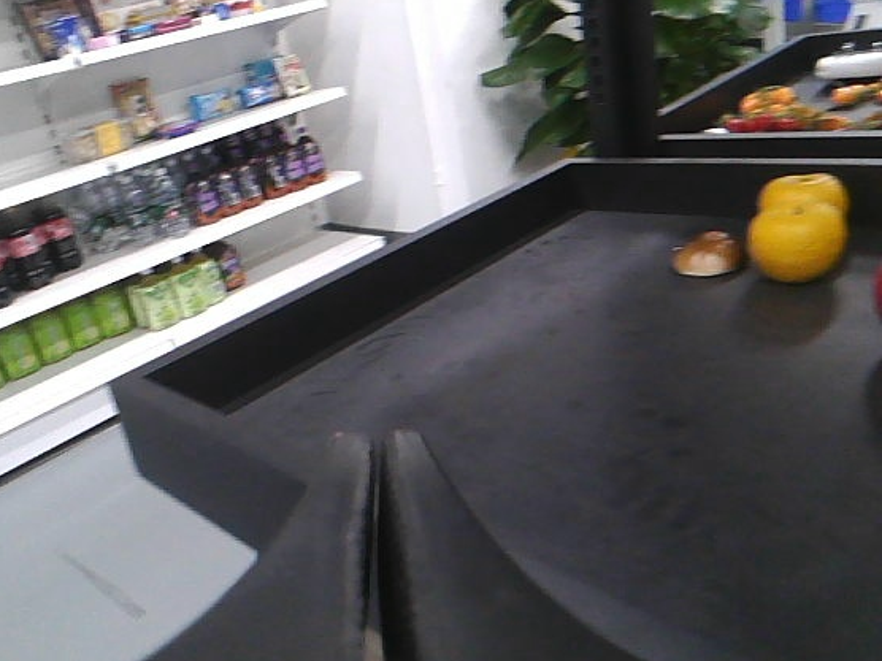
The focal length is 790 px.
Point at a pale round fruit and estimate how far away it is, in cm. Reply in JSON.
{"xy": [795, 241], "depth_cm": 74.6}
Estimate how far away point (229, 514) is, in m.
0.625
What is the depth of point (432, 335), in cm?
83.4
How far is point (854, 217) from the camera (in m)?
0.862
